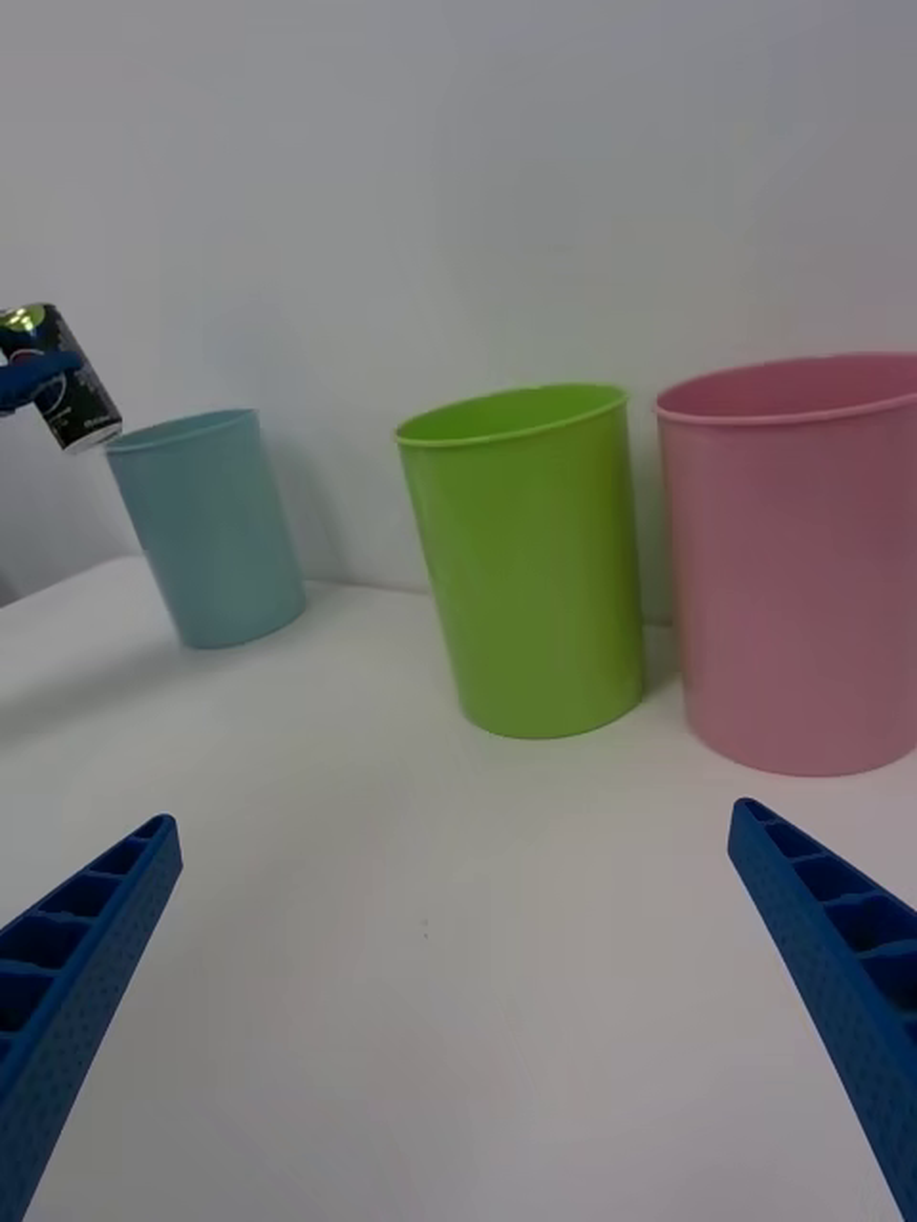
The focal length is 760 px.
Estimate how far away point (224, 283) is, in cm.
73.3
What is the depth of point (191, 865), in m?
0.473
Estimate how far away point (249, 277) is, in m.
0.709
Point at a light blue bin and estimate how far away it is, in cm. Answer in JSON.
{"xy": [211, 524], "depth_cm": 70.5}
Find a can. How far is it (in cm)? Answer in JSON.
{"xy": [79, 405], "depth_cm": 52.5}
